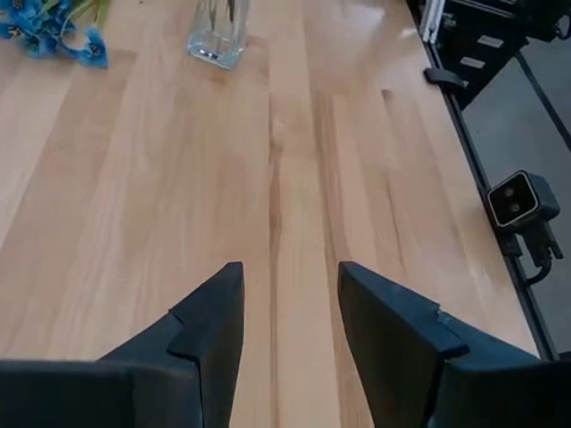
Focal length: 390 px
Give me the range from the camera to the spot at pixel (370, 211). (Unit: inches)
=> 14 in
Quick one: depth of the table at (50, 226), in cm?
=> 26 cm
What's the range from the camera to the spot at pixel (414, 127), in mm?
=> 459 mm
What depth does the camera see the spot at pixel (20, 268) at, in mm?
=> 241 mm
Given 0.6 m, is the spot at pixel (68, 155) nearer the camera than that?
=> Yes
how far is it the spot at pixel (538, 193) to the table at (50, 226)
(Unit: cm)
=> 41 cm
